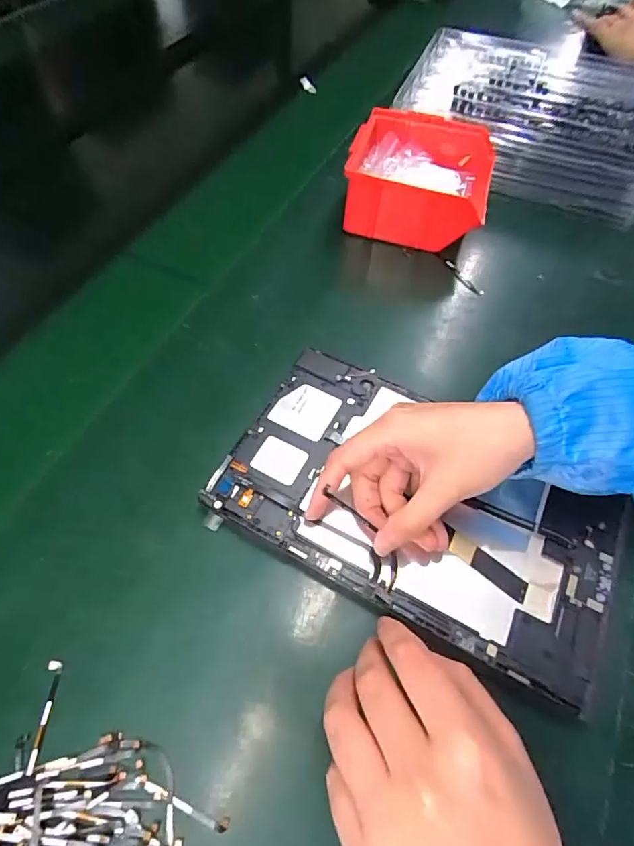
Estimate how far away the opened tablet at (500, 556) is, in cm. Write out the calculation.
Endpoints: (243, 431), (607, 620)
True size ≈ 27.1 cm
Apparent size = √((607 - 243)² + (620 - 431)²) = 410 px
Focal length ≈ 460 px
Depth = focal length · true size / apparent size = 460 · 27.1 / 410 = 30.4 cm
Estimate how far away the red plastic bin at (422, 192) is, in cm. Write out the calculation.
Endpoints: (344, 172), (493, 172)
True size ≈ 15.2 cm
Apparent size = 493 - 344 = 149 px
Depth = focal length · true size / apparent size = 460 · 15.2 / 149 = 46.9 cm
